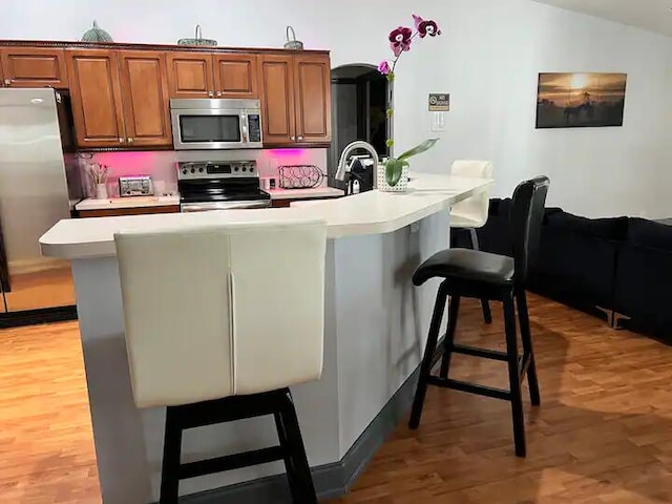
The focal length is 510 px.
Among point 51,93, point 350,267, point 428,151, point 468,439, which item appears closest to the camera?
point 350,267

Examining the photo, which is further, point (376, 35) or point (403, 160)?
point (376, 35)

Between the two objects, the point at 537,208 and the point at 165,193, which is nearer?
the point at 537,208

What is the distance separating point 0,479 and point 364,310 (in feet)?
5.47

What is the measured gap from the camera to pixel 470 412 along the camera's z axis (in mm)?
2475

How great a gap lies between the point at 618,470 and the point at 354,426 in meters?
1.08

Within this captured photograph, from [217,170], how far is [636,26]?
5283 millimetres

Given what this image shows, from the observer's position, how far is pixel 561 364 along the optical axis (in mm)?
2965

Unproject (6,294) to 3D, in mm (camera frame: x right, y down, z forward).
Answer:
(-2531, 327, 3887)

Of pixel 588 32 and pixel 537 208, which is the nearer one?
pixel 537 208

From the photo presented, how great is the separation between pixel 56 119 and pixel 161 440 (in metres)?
2.99

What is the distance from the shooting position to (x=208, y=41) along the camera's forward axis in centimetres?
431

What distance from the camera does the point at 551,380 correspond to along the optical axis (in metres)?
2.78

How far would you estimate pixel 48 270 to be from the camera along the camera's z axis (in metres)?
3.94

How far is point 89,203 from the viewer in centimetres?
411

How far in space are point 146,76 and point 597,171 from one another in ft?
17.3

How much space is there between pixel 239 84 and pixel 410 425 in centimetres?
328

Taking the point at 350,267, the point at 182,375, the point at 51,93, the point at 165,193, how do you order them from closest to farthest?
the point at 182,375 < the point at 350,267 < the point at 51,93 < the point at 165,193

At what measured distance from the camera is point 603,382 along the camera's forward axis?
2750 mm

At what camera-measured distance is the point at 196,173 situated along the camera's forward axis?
15.2 feet

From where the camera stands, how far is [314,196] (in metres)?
4.65

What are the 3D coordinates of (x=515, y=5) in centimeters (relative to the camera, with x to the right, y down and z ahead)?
(196, -270, 554)

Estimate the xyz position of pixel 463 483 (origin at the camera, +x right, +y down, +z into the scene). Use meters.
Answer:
(0.50, 0.90, 1.98)
